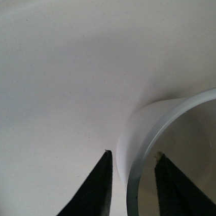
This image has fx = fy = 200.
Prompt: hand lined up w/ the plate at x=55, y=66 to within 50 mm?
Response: no

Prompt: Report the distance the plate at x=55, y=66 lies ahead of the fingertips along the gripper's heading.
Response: 9 cm

